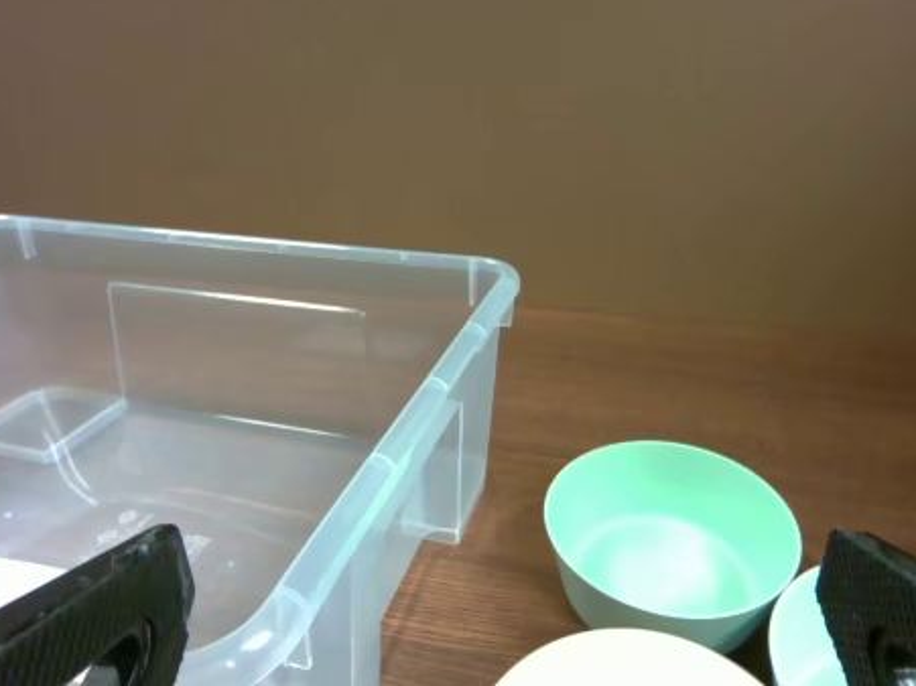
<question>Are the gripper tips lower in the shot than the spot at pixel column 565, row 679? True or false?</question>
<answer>false</answer>
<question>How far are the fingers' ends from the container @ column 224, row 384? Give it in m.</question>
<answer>about 0.407 m</answer>
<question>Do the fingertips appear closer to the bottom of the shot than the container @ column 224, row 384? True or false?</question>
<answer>true</answer>
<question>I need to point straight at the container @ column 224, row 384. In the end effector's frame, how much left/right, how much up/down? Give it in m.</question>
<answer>0.205 m left and 0.156 m down</answer>
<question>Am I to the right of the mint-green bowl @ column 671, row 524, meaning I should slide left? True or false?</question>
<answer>false</answer>
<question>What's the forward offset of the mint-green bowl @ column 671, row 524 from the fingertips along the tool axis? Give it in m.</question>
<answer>about 0.212 m</answer>
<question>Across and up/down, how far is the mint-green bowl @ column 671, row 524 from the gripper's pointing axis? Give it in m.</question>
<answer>0.081 m right and 0.183 m down</answer>
